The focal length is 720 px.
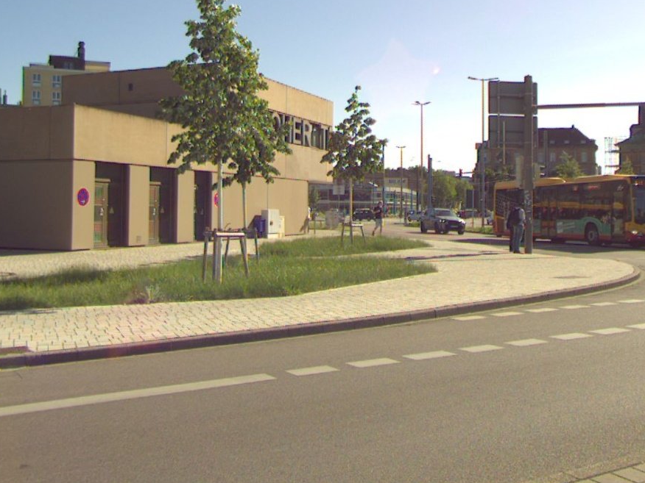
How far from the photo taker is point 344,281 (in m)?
13.8

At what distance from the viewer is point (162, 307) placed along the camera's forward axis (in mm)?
10055

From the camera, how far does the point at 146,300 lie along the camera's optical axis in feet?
36.2

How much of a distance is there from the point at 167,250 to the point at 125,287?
11.1m

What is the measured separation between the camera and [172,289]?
12.0 meters

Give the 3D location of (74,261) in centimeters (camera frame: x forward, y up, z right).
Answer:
(1775, -47, -611)

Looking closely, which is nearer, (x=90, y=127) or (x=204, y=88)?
(x=204, y=88)

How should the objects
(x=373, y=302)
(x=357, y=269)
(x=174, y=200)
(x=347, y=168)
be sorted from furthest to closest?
(x=174, y=200) > (x=347, y=168) > (x=357, y=269) > (x=373, y=302)

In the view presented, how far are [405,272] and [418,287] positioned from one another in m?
3.53

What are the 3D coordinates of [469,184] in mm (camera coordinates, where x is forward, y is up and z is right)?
(62306, 4733, 12529)

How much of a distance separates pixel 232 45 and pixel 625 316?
7.99 metres

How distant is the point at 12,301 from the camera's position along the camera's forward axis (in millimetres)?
10957

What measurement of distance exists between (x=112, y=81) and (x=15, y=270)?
1893 centimetres

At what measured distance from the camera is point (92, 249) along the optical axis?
2199cm

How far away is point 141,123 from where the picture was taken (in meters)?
26.1

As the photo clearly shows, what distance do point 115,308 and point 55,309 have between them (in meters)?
0.82

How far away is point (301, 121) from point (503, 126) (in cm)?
1519

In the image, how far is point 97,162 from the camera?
80.6ft

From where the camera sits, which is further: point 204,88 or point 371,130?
point 371,130

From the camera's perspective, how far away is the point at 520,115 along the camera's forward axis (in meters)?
26.4

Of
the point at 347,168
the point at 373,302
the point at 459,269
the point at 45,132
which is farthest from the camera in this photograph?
the point at 347,168

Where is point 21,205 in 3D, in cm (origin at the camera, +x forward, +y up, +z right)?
(2367, 114, -995)
